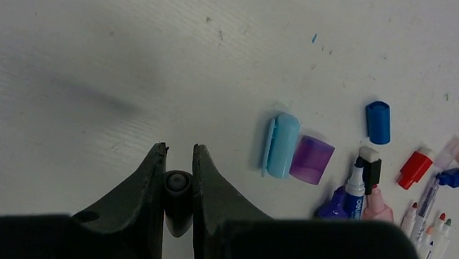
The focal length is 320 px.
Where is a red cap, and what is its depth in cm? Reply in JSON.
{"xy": [414, 169], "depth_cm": 27.8}
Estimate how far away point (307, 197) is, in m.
0.25
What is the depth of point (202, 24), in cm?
18.5
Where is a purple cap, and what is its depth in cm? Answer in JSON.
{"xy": [313, 154], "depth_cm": 22.7}
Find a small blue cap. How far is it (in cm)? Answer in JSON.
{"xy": [378, 110], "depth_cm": 23.9}
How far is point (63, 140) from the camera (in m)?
0.18
